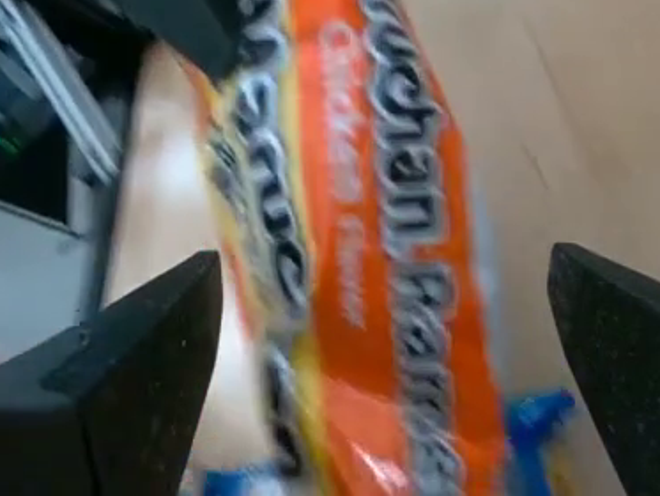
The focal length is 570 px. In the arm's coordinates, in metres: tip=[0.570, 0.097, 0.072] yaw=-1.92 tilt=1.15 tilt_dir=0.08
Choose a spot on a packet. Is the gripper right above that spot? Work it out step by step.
Packet: pixel (331, 149)
Where the gripper would land: (388, 273)
Offset right in the picture: about 0.007 m (measured in the arm's xy plane; from this camera angle, the point appears left of the landing spot)
Offset up in the picture: about 0.014 m
Picture right, in the arm's axes = (cos(yaw), sin(yaw)) = (cos(-1.92), sin(-1.92)) = (-0.342, -0.940)
Picture up, in the arm's axes = (-sin(yaw), cos(yaw)) = (0.940, -0.342)
Move = offset right * picture right + offset up * picture up = 0.007 * (-0.342, -0.940) + 0.014 * (0.940, -0.342) = (0.011, -0.011) m
New position = tip + move = (0.570, 0.097) + (0.011, -0.011) = (0.581, 0.086) m
Distance to move = sqrt(0.011^2 + (-0.011)^2) = 0.016 m
Lined up (within 0.02 m)? 0.016 < 0.02, so yes
